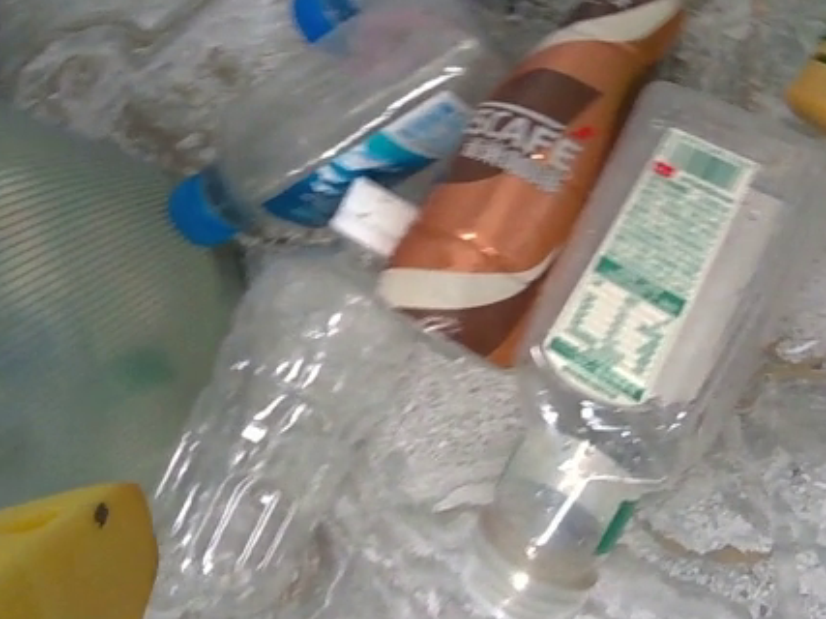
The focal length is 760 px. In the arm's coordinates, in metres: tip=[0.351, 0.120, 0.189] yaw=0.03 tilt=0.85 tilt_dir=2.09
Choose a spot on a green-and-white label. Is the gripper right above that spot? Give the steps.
Green-and-white label: at (643, 325)
Going straight down, the gripper lands at: (757, 469)
Error right in the image ≈ -0.014 m
Error up in the image ≈ 0.038 m
Image right, in the arm's axes = (cos(yaw), sin(yaw)) = (cos(0.03), sin(0.03)) = (1.000, 0.030)
Image up, in the arm's axes = (-sin(yaw), cos(yaw)) = (-0.030, 1.000)
Move = error right × image right + error up × image up = -0.014 × (1.000, 0.030) + 0.038 × (-0.030, 1.000) = (-0.015, 0.038) m
New position = tip + move = (0.351, 0.120) + (-0.015, 0.038) = (0.336, 0.158) m
Distance to move = √((-0.015)² + 0.038²) = 0.041 m
Lined up (within 0.02 m)? 0.041 ≥ 0.02, so no
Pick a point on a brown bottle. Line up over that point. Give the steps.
Brown bottle: at (532, 161)
Going straight down, the gripper lands at: (757, 469)
Error right in the image ≈ -0.045 m
Error up in the image ≈ 0.091 m
Image right, in the arm's axes = (cos(yaw), sin(yaw)) = (cos(0.03), sin(0.03)) = (1.000, 0.030)
Image up, in the arm's axes = (-sin(yaw), cos(yaw)) = (-0.030, 1.000)
Move = error right × image right + error up × image up = -0.045 × (1.000, 0.030) + 0.091 × (-0.030, 1.000) = (-0.048, 0.090) m
New position = tip + move = (0.351, 0.120) + (-0.048, 0.090) = (0.303, 0.210) m
Distance to move = √((-0.048)² + 0.090²) = 0.102 m
Already lined up (within 0.02 m)? 0.102 ≥ 0.02, so no
